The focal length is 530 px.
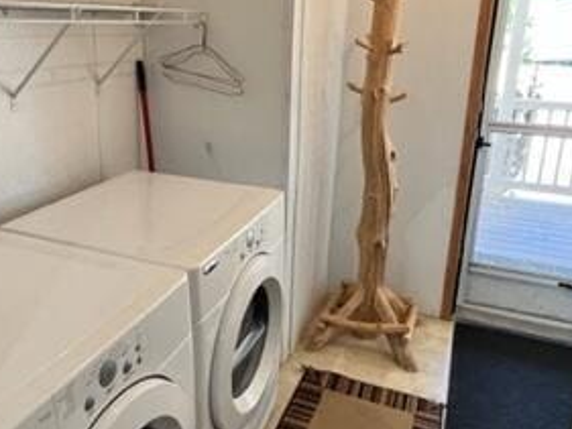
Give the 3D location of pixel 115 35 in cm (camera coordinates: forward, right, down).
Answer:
(198, -69, -72)

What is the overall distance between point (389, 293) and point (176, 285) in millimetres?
1692

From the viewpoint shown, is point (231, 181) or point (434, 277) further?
point (434, 277)

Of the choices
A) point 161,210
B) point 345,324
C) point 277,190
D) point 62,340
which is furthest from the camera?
point 345,324

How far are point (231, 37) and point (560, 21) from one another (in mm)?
1503

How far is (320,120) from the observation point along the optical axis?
2406 mm

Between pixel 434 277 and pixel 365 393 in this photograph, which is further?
pixel 434 277

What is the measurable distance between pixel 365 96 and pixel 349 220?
81 cm

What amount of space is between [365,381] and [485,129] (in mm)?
1290

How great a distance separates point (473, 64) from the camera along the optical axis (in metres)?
2.40

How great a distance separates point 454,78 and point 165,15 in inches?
52.2

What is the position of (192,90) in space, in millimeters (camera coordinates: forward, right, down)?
(2139, -400, -526)

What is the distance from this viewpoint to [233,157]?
2.16 m

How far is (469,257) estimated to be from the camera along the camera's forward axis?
285 centimetres

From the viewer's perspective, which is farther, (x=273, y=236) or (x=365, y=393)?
(x=365, y=393)

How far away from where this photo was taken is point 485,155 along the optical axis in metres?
2.63

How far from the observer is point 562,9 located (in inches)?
94.9

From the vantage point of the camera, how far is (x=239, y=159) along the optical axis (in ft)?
7.07

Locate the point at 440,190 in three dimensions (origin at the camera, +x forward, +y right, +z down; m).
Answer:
(2.65, 0.73, -0.13)

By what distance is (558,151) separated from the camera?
9.45 feet

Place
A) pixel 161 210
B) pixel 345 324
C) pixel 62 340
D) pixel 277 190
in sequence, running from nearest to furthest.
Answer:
pixel 62 340, pixel 161 210, pixel 277 190, pixel 345 324

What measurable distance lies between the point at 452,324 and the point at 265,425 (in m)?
1.23

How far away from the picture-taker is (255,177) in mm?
2149
